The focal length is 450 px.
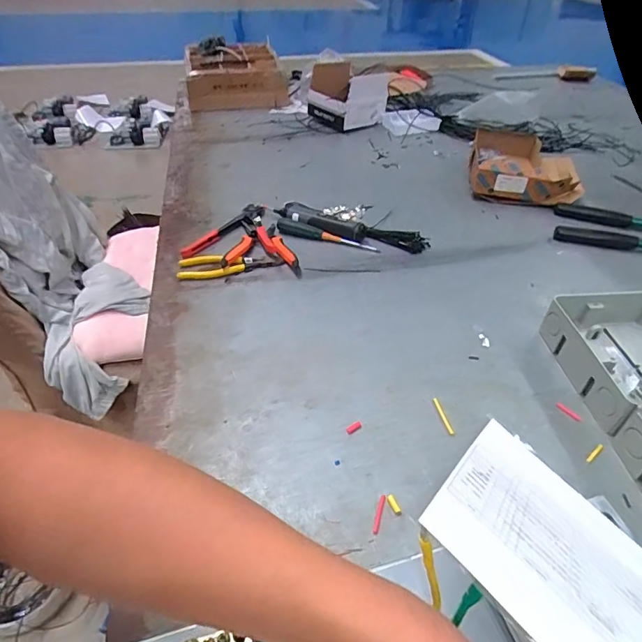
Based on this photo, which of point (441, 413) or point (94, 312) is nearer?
point (441, 413)

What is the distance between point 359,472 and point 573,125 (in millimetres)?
1200

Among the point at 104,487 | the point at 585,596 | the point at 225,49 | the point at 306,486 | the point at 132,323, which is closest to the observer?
the point at 104,487

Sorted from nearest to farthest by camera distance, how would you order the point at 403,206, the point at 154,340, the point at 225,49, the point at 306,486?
1. the point at 306,486
2. the point at 154,340
3. the point at 403,206
4. the point at 225,49

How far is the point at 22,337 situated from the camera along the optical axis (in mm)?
708

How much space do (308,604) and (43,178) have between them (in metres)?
0.886

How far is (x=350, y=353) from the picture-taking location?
0.577 meters

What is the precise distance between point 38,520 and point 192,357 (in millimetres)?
355

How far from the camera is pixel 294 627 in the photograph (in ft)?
0.711

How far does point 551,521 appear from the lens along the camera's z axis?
359 millimetres

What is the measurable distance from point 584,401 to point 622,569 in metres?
0.212

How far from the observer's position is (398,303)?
25.86 inches

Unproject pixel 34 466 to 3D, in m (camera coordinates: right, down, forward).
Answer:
(-0.144, 0.073, 0.226)

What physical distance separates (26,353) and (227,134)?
2.407ft

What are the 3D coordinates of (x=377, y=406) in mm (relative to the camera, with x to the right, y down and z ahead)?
(66, 99, 518)

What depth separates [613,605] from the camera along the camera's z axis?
0.305 metres

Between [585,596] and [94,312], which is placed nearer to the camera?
[585,596]

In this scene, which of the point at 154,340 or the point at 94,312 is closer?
the point at 154,340

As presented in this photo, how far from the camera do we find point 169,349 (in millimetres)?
574

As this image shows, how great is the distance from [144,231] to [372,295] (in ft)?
2.141

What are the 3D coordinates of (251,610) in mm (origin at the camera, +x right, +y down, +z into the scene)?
(-34, 141, 218)

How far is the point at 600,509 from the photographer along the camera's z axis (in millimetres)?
423

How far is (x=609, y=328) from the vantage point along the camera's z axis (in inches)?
24.18
